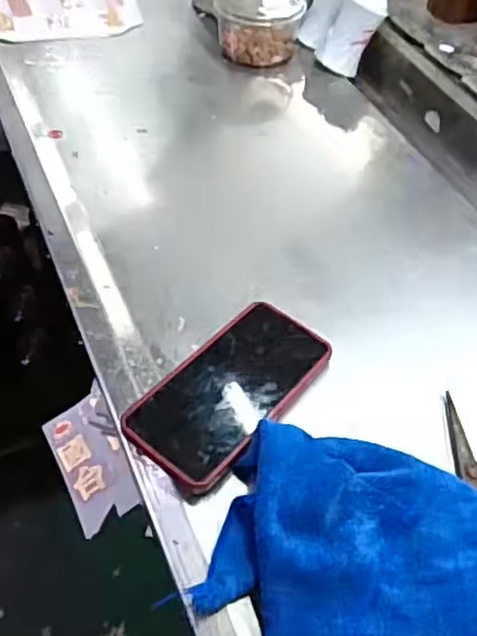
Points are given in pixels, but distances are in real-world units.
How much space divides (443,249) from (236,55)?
395 mm

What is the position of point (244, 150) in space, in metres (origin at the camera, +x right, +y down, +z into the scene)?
(0.007, -0.185, 0.737)

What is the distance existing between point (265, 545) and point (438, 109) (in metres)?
0.57

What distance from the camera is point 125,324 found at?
1.804ft

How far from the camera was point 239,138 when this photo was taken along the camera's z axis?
75.0 centimetres

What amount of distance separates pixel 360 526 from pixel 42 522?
79.7cm

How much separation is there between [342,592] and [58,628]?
77.9 centimetres

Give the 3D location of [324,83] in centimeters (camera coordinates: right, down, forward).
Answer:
(10.8, -29.5, 84.0)

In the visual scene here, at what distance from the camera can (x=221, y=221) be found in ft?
2.16

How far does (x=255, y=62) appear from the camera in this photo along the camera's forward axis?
85.3cm

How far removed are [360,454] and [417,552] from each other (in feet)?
0.23

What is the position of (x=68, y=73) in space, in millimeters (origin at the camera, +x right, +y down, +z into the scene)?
(-208, -299, 813)

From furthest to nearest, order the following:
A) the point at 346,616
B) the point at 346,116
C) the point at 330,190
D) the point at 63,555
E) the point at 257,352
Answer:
1. the point at 63,555
2. the point at 346,116
3. the point at 330,190
4. the point at 257,352
5. the point at 346,616

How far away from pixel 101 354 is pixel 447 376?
295mm

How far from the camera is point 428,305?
2.015 ft

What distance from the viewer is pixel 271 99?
0.81 m

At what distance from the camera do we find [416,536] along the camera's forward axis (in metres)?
0.44

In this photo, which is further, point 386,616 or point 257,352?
point 257,352

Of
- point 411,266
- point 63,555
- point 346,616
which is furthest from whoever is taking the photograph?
point 63,555

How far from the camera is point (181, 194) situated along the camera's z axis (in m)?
0.68

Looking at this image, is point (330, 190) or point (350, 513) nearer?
point (350, 513)

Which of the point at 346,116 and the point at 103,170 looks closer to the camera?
the point at 103,170

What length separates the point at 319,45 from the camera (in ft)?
2.81
